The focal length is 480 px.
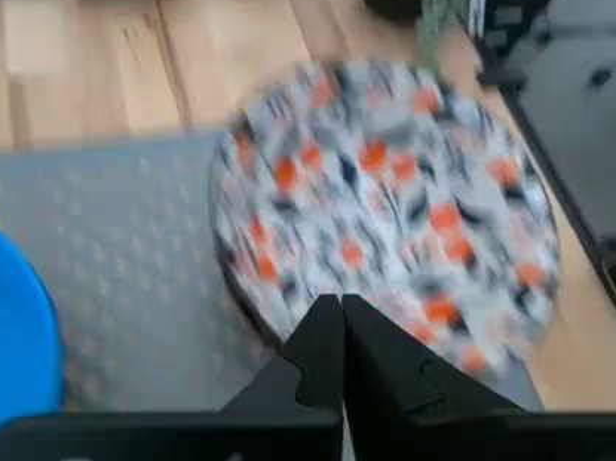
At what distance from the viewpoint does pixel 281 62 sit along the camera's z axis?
476mm

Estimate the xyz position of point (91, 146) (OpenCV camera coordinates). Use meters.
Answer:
(-0.100, -0.039, 0.220)

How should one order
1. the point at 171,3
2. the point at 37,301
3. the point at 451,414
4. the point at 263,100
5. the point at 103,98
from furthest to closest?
the point at 171,3
the point at 103,98
the point at 263,100
the point at 37,301
the point at 451,414

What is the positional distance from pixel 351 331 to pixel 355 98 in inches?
4.70

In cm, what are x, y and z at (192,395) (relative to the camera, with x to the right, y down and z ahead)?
(-4.5, 6.4, 18.4)

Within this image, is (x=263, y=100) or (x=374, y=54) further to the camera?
(x=374, y=54)

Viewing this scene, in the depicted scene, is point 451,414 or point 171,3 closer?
point 451,414

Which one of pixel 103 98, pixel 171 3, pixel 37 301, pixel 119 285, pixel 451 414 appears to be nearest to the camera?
pixel 451 414

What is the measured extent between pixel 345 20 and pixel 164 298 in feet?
1.39

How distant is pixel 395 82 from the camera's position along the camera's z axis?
0.18m

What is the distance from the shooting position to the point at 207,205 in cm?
21.8

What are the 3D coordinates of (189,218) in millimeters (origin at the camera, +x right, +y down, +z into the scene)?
(-53, -5, 213)

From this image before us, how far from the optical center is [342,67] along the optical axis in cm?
17.6

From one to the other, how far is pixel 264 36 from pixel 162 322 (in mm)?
378

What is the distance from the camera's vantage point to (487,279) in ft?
0.57

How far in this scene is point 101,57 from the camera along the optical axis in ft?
1.43

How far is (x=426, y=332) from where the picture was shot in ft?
0.57

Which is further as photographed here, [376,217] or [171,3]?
[171,3]

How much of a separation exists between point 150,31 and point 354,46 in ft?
0.67

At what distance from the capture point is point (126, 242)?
0.20m

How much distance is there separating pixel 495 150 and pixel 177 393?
5.95 inches

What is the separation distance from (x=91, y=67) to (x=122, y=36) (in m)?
0.05

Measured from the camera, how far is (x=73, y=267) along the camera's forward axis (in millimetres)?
192
